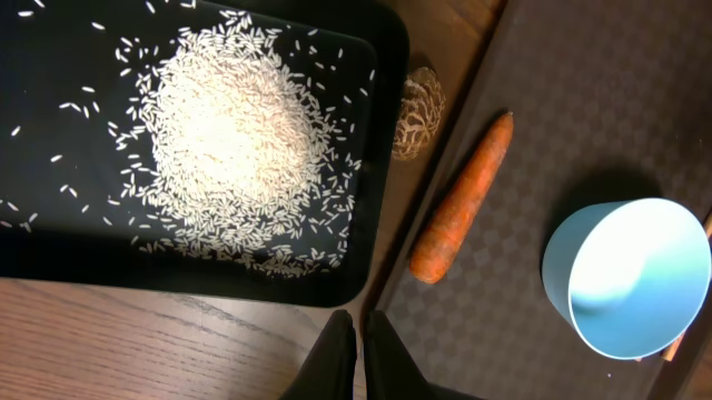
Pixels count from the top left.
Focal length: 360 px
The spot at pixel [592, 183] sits 0.293 metres from the camera.
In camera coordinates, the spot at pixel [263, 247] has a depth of 0.248 metres.
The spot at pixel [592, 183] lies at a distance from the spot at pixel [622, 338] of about 0.121 metres.
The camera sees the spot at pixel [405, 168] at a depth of 0.263 metres.
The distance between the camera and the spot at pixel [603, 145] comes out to 0.290 metres.
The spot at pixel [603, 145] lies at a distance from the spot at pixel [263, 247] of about 0.278 metres.
